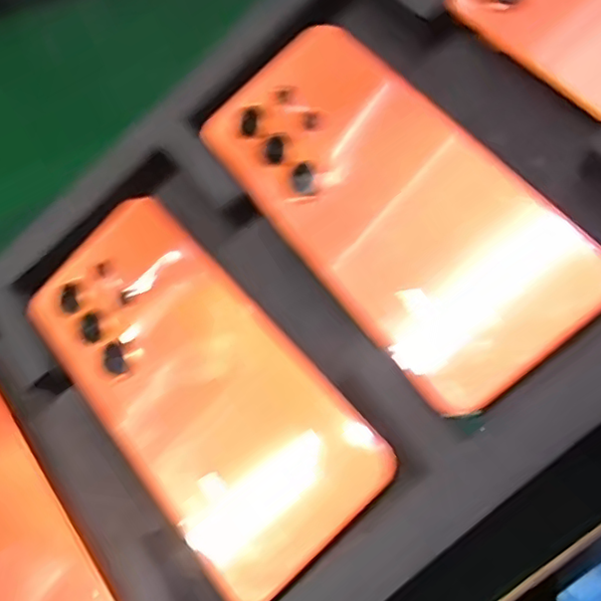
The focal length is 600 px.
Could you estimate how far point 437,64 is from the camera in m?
0.262

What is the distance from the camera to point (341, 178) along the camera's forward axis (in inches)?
9.95

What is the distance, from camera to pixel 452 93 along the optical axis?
0.261 meters

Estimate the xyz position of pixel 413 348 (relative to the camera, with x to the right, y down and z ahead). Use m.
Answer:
(0.042, 0.018, 0.229)

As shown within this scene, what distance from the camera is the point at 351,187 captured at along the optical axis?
0.251 metres

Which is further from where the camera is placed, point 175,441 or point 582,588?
point 582,588

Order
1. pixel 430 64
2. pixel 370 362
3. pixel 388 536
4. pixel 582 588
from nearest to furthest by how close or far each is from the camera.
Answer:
pixel 388 536 < pixel 370 362 < pixel 430 64 < pixel 582 588

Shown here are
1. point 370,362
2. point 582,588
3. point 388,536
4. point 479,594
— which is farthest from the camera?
point 582,588

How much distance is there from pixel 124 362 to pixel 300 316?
8.0 cm

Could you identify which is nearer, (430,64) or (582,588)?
(430,64)

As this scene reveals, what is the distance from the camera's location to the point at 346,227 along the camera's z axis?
247 mm

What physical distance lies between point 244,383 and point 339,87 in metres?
0.134

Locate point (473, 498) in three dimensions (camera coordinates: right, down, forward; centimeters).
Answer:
(5.5, 6.3, 19.9)

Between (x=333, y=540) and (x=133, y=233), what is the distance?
0.517 feet

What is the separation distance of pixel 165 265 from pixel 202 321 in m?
0.034

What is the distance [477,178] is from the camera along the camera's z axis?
235 mm

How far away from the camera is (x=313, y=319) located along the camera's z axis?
242 mm

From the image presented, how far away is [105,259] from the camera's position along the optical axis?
27.9 cm

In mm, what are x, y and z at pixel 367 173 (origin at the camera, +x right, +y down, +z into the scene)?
(28, -53, 249)

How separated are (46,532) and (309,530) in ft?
0.379

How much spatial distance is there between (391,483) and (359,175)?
121 millimetres

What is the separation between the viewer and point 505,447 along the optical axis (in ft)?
0.679

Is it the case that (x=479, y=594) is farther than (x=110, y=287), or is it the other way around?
(x=479, y=594)
